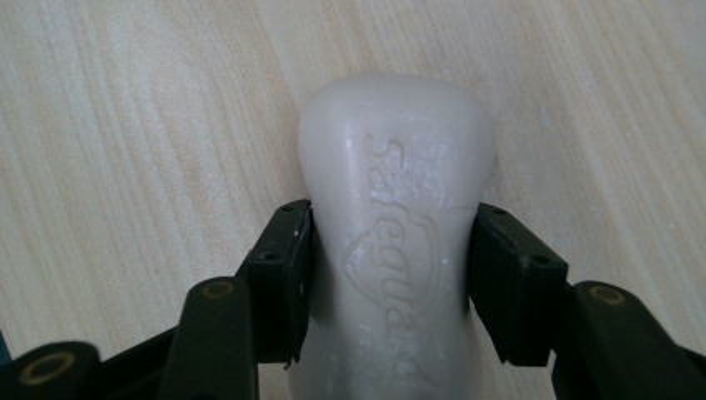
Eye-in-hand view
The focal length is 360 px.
Q1. Tell me the distance from the camera to pixel (616, 99). (in millimeters) Just the number.
A1. 117

Q2. Determine the distance from the white soap bar at pixel (400, 250) to pixel (85, 105). (in millimeters) Just the number.
A2. 106

Q3. how far is it pixel (688, 274) to pixel (581, 215)
(in millimeters) Just the number.
A3. 41

Q4. By what amount is pixel (270, 137) deeper than pixel (445, 319), in millimeters? Just the number.
A4. 38

Q5. Let me know the depth of the white soap bar at pixel (400, 250). (in millimeters) Just the number.
A5. 74

